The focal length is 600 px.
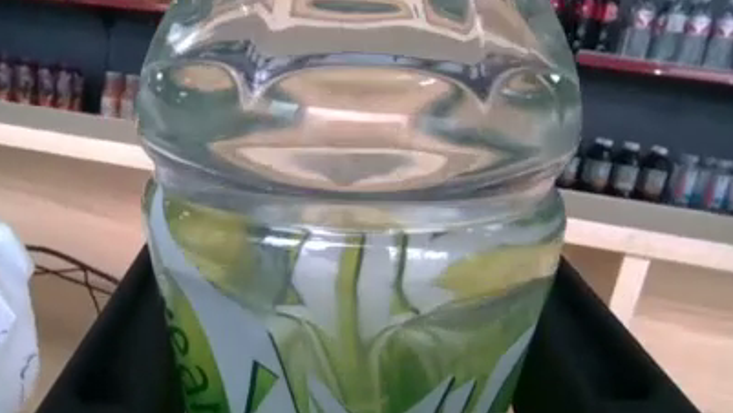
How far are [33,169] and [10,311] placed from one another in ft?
0.827

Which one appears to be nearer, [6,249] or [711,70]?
[6,249]

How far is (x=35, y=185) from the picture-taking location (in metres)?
0.553

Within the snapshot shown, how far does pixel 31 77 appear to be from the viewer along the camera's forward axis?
1546mm

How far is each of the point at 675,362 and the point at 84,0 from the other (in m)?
1.578

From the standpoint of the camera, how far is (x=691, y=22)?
5.092 feet

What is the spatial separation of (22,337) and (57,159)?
0.849ft

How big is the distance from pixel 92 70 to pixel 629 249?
1687 mm

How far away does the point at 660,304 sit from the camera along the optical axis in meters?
0.487

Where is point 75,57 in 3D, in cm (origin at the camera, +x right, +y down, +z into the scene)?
(-86.1, -44.2, 169.5)

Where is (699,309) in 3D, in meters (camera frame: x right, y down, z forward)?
(0.254, 0.081, 0.482)

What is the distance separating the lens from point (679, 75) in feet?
5.171

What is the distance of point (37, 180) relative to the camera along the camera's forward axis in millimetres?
550

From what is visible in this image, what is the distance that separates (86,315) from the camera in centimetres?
49.9

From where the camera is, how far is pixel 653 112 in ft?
5.448

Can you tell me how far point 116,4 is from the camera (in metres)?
1.538

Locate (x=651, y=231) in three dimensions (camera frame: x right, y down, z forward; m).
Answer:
(0.182, 0.017, 0.404)

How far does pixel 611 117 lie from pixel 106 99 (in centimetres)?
137.2

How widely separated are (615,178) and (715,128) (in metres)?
0.311
